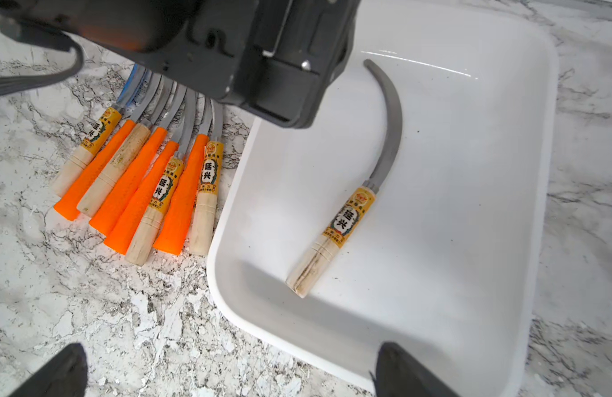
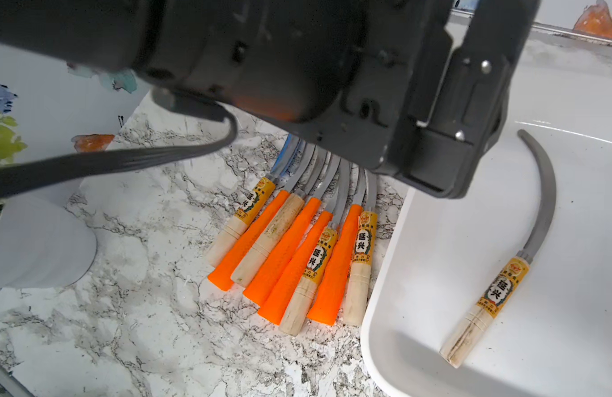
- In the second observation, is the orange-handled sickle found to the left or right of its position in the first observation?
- right
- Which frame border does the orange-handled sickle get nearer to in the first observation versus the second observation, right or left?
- left
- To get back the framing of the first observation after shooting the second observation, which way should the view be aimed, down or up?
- down
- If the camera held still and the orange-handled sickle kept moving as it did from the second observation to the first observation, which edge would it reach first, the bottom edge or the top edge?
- the top edge
